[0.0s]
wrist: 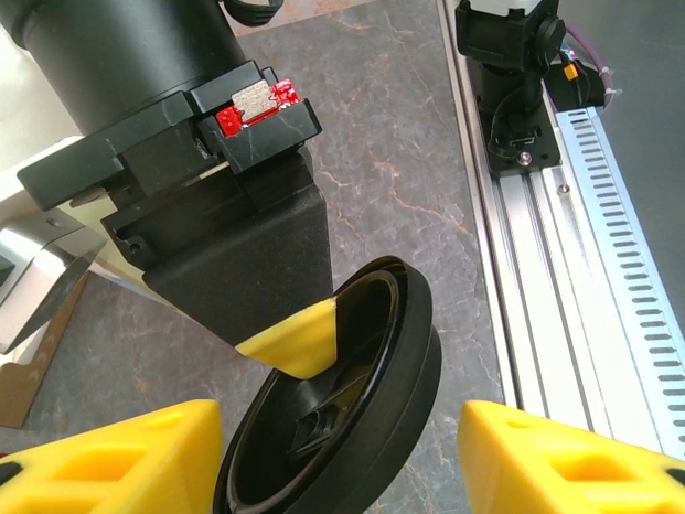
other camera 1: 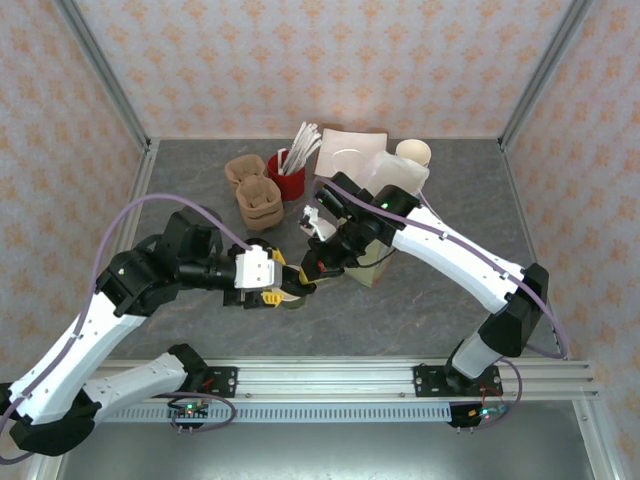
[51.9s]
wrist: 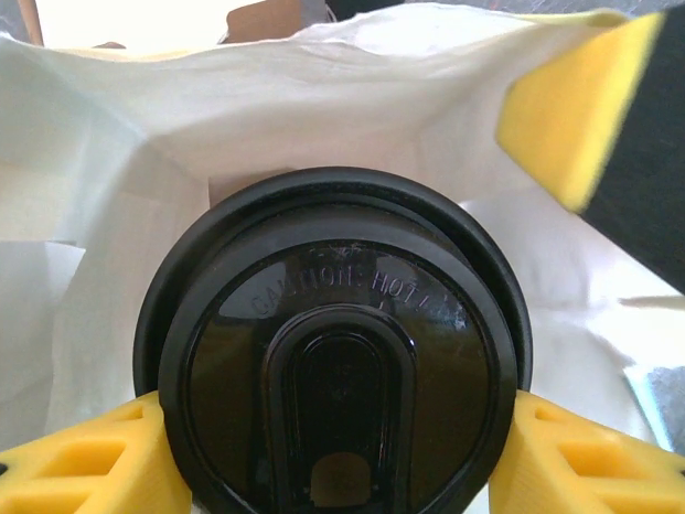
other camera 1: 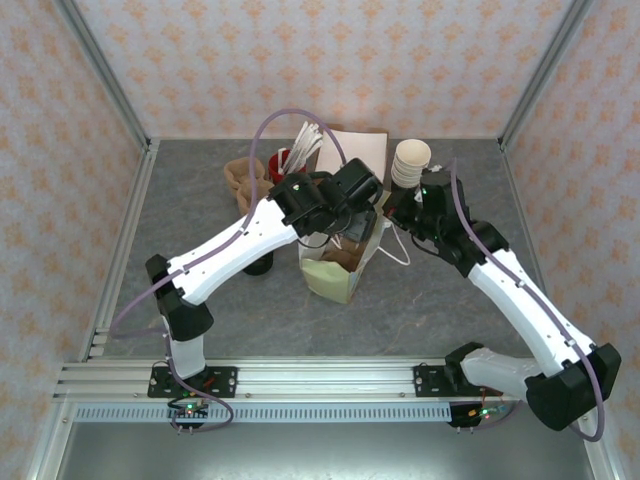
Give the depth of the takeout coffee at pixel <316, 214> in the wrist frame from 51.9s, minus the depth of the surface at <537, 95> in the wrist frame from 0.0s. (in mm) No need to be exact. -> -373
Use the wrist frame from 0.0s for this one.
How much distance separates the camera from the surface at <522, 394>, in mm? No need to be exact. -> 363
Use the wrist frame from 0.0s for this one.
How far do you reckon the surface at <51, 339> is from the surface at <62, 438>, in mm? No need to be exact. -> 115
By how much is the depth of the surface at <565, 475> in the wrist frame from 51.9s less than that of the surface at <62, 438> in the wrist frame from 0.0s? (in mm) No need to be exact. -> 383
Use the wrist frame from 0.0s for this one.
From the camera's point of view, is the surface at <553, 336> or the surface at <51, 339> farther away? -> surface at <51, 339>
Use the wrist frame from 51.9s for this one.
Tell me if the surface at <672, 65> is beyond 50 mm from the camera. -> yep
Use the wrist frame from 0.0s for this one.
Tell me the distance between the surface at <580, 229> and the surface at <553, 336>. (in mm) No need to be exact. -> 111
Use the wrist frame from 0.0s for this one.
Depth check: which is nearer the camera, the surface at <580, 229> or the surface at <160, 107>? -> surface at <160, 107>
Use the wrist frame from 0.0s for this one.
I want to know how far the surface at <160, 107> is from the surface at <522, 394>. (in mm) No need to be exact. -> 360
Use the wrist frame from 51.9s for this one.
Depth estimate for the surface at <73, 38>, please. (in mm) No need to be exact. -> 325
